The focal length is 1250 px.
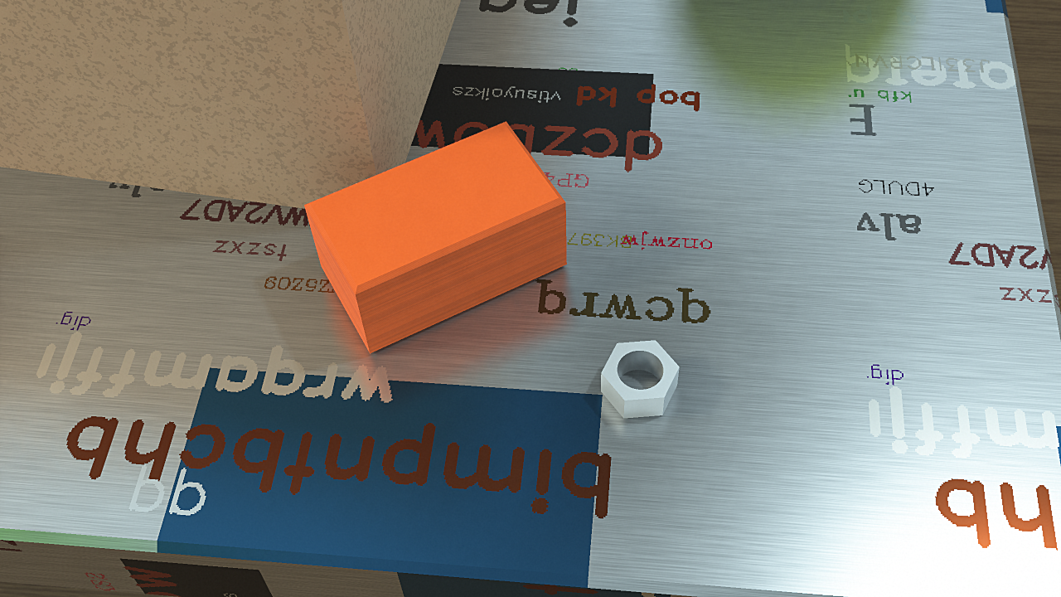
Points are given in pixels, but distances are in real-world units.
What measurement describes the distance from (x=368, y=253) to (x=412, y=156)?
62 mm

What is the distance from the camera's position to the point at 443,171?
309 millimetres

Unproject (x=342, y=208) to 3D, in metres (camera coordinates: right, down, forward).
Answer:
(-0.045, -0.022, 0.303)

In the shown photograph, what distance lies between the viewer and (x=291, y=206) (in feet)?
1.114

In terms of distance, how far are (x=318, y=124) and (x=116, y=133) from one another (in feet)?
0.195

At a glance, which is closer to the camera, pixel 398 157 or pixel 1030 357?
pixel 1030 357

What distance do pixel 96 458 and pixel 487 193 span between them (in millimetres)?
112

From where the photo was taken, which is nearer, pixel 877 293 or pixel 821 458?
pixel 821 458

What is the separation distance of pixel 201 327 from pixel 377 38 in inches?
3.36

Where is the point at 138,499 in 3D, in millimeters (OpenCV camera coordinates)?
(-91, 46, 289)

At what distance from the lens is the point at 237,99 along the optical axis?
308mm

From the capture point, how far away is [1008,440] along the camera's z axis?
0.954 feet

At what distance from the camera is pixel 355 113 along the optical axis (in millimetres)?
304

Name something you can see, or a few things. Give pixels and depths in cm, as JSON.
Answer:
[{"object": "block", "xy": [438, 235], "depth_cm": 29.7}]

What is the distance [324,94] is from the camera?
0.301m

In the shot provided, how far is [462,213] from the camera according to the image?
0.301 metres

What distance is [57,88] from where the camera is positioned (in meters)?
0.319

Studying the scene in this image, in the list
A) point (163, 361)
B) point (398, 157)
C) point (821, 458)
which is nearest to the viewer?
point (821, 458)
